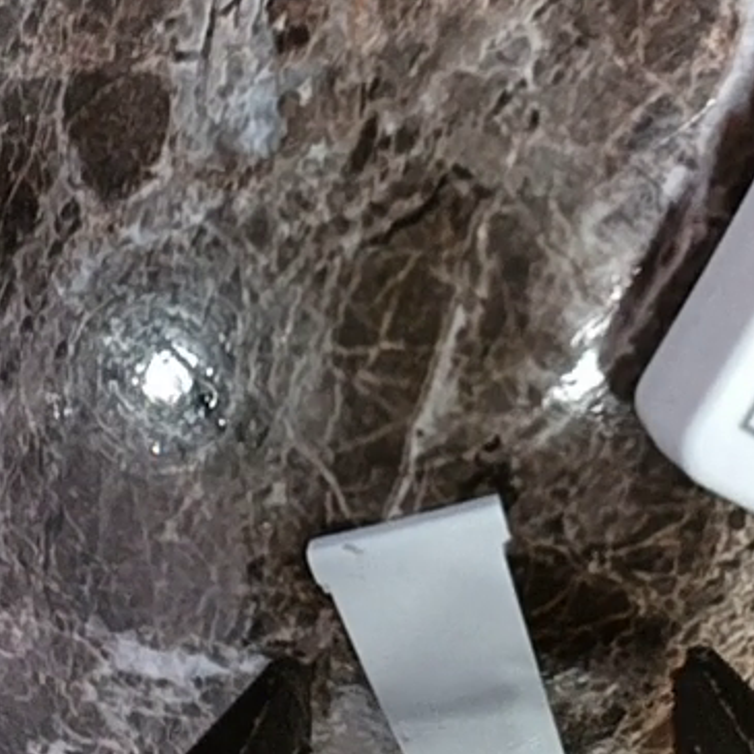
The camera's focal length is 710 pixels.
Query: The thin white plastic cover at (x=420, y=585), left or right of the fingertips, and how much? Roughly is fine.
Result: 0.01 meters to the left.
